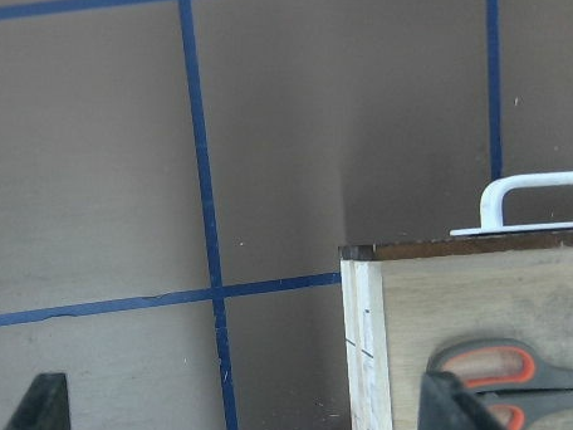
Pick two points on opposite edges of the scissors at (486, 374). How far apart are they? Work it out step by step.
True size ≈ 9.5 cm
Opposite edges: (437, 352), (563, 409)
Size in the image = sqrt((563 - 437)^2 + (409 - 352)^2) = 138 px
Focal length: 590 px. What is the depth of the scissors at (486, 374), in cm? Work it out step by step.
Depth = focal length * true size / size in the image = 590 * 9.5 / 138 = 40.6 cm
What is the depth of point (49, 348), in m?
0.48
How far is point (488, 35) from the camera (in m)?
0.46
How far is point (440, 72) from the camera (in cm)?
46.5
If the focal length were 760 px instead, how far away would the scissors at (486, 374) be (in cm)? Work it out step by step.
Depth = focal length * true size / size in the image = 760 * 9.5 / 138 = 52.3 cm
